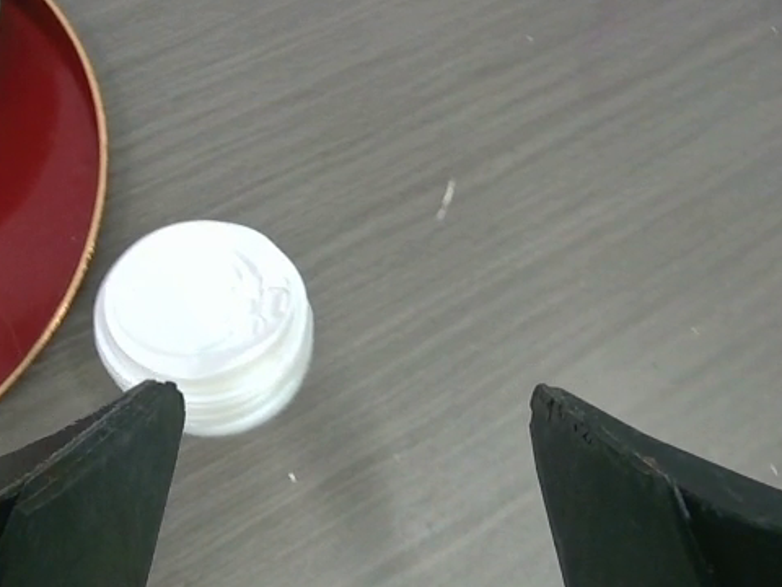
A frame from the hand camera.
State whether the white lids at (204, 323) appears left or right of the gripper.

left

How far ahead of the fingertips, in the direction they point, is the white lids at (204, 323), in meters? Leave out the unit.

0.085

